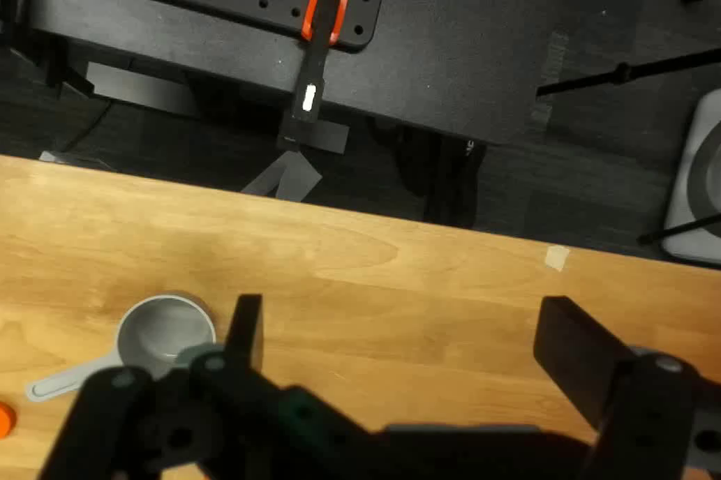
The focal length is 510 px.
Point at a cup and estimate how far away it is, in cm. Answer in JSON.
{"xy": [165, 325], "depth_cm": 50.2}
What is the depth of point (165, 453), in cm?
11.2
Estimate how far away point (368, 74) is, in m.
0.411
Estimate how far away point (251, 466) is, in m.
0.097
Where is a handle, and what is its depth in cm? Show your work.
Pixel: (66, 381)
Edge pixels: (27, 396), (120, 360)
Size in the image = sqrt((120 - 27)**2 + (396 - 360)**2) = 100 px
True size ~ 8.6 cm
Depth = focal length * true size / size in the image = 510 * 8.6 / 100 = 43.9 cm
